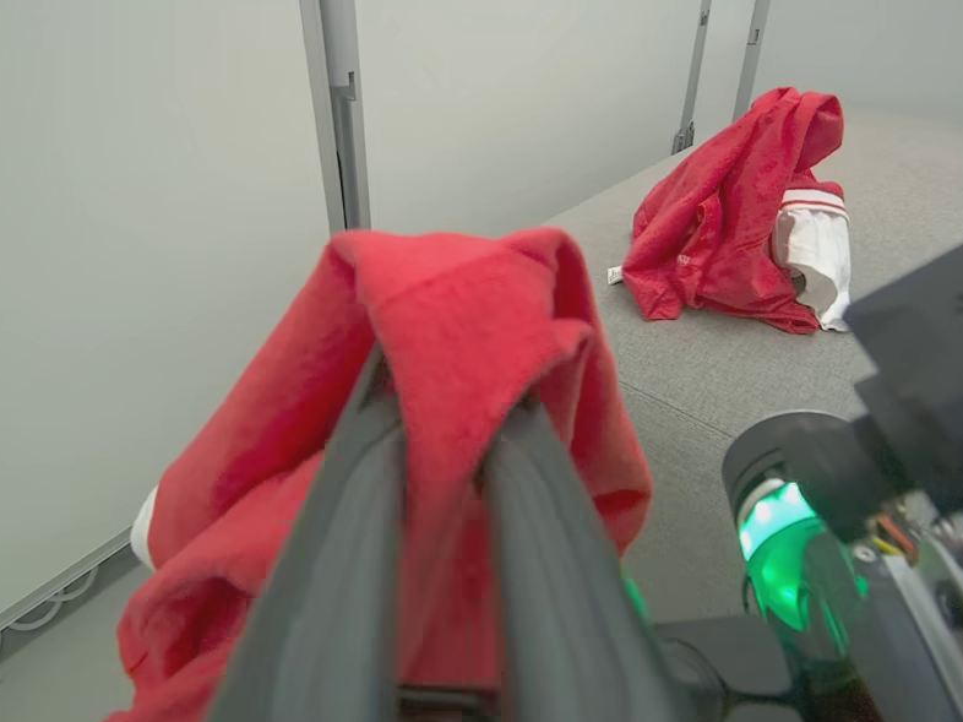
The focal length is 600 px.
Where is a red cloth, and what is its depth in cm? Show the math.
Pixel: (698, 261)
Opposite edges: (719, 311), (754, 103)
Size in pixels = sqrt((754 - 719)^2 + (311 - 103)^2) = 211 px
Real size ≈ 16.4 cm
Distance = focal length * real size / size in pixels = 600 * 16.4 / 211 = 46.6 cm
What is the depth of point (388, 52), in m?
0.748
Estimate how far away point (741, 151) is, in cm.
46.3
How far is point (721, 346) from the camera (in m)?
0.455
